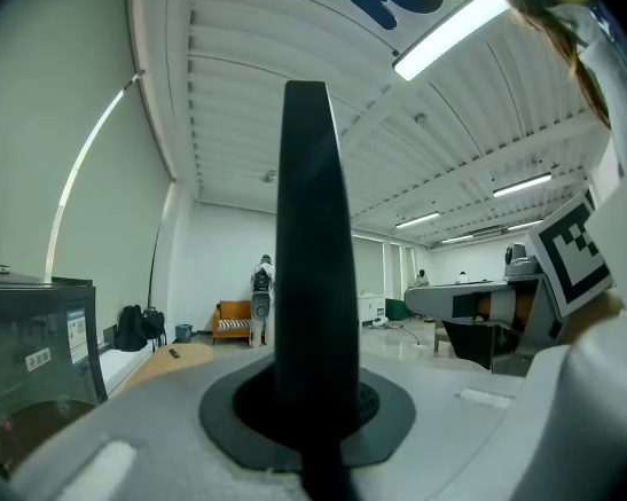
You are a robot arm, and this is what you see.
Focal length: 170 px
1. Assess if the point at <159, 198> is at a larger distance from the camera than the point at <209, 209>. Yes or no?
no
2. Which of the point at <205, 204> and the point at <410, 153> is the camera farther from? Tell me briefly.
The point at <205, 204>, I'd say.
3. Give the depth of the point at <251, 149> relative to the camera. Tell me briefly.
Maybe 2.17 metres.
